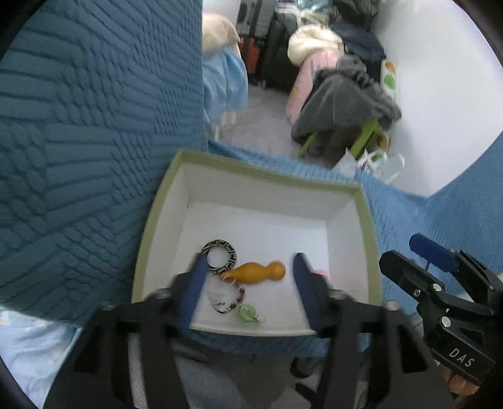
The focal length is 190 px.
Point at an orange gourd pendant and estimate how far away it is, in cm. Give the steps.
Position in the image: (256, 272)
Edge pixels: (253, 262), (253, 284)
Apparent size = 284 - 262 = 22 px
Physical size ≈ 2.9 cm
Depth = focal length · physical size / apparent size = 190 · 2.9 / 22 = 25.0 cm
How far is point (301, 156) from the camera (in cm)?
101.1
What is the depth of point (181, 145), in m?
0.24
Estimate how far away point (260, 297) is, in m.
0.24
